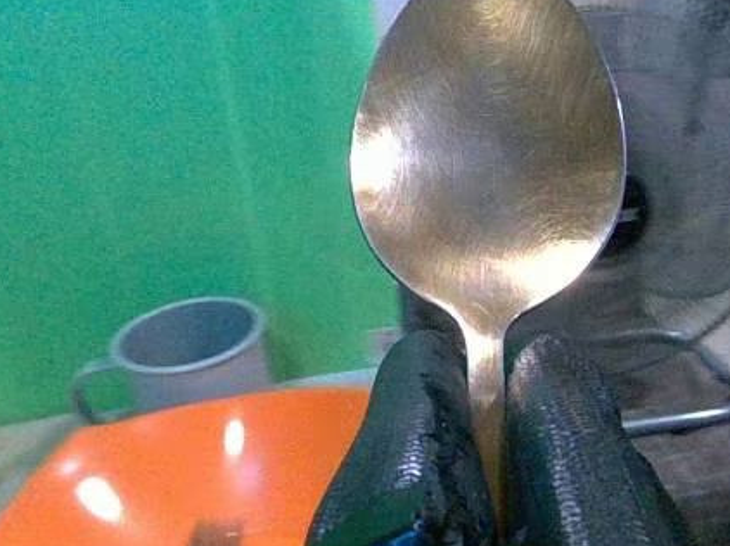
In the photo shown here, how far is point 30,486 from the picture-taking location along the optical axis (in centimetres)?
31.0

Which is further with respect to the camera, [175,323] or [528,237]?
[175,323]

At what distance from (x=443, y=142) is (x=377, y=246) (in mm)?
20

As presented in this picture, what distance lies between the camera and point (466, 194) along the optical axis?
11.6cm

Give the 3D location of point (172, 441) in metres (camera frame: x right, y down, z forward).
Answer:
(-0.092, 0.081, 0.341)

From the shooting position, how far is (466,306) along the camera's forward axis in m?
0.111

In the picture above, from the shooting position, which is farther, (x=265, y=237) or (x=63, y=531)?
(x=265, y=237)

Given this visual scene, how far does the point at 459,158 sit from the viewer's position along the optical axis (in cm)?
11.7

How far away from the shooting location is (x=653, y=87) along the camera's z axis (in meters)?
0.653

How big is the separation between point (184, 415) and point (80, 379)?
92 millimetres

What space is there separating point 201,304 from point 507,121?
32.5 cm

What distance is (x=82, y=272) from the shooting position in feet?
1.384

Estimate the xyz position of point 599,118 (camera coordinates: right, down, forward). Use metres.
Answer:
(0.038, -0.025, 0.114)

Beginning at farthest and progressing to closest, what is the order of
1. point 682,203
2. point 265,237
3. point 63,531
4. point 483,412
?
point 682,203 > point 265,237 > point 63,531 > point 483,412

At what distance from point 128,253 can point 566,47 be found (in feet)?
1.140

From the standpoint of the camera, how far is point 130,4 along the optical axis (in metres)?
0.370

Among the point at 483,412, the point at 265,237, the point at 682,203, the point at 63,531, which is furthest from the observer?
the point at 682,203

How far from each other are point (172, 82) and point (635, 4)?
0.463 m

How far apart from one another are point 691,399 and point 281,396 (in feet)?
2.067

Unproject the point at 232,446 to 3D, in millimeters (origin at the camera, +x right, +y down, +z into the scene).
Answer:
(-64, 84, 342)

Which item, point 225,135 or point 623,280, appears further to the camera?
point 623,280

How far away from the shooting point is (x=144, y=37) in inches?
14.82

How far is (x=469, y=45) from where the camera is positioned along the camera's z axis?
0.390 feet
